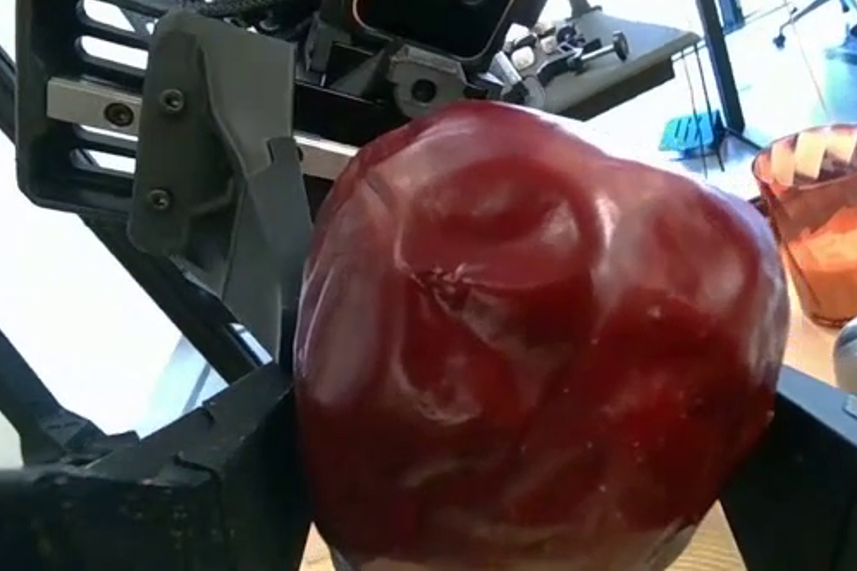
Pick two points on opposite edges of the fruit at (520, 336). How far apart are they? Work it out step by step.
Physical size ≈ 6.6 cm
Edges: (296, 336), (785, 336)
Apparent size = 785 − 296 = 489 px
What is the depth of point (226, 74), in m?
0.12
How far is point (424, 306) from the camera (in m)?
0.07
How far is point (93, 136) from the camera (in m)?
0.14
